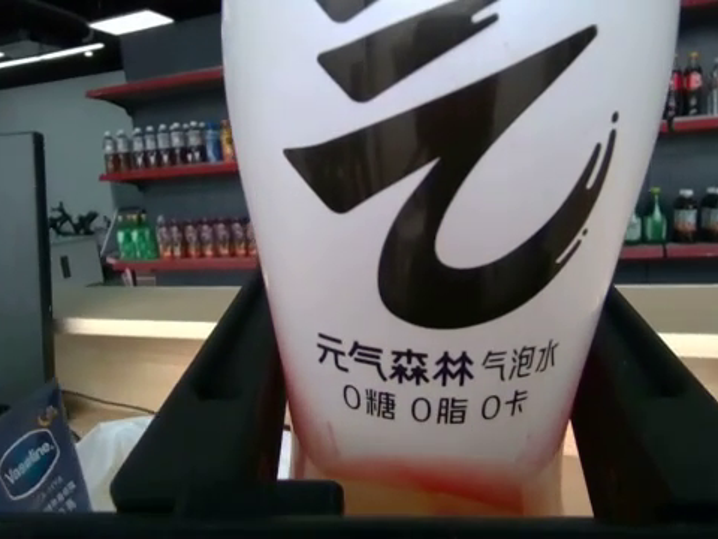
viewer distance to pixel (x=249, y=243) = 1.98 meters.
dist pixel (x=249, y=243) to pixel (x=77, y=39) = 2.20 meters.
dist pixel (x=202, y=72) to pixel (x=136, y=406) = 1.57 meters.
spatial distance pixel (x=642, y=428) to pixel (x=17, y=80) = 4.29 meters.
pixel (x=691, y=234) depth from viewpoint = 1.64 meters.
